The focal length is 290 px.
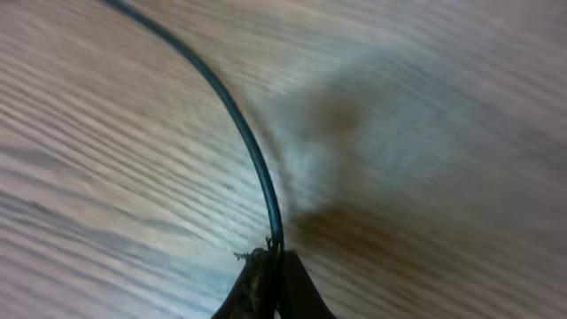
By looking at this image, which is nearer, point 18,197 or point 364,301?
point 364,301

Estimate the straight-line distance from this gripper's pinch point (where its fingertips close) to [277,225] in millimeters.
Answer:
20

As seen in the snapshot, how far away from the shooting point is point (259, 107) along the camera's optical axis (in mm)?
116

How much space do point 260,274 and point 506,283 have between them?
0.094 metres

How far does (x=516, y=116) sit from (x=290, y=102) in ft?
0.266

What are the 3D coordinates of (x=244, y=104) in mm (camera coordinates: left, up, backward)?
(15, 22, -117)

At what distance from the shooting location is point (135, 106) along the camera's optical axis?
4.95 inches

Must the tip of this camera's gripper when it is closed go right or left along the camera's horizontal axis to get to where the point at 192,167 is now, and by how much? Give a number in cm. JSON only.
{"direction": "left", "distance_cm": 3.7}

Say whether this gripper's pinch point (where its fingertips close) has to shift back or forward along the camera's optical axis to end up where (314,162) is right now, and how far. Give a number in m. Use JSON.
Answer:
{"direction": "forward", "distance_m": 0.019}

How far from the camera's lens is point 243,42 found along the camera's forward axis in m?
0.116

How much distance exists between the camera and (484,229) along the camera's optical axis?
10.4cm

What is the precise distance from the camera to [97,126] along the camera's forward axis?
0.424 feet

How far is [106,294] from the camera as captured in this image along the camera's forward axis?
0.434 feet

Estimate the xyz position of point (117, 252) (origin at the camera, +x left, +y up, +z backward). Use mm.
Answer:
(75, -43, -130)

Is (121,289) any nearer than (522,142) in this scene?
No

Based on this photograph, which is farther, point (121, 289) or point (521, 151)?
point (121, 289)

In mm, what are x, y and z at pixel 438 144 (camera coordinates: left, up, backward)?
(-58, 5, -106)

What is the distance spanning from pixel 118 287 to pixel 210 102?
95 mm

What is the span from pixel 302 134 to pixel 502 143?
72 mm

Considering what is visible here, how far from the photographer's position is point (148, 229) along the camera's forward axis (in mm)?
127

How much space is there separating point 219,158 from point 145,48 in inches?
2.28

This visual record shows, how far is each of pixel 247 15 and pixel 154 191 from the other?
0.084 metres

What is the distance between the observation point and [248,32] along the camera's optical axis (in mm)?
116

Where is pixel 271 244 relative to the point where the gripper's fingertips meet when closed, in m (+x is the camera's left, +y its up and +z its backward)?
(0.004, 0.000, -0.021)

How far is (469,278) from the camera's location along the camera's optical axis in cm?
10.6
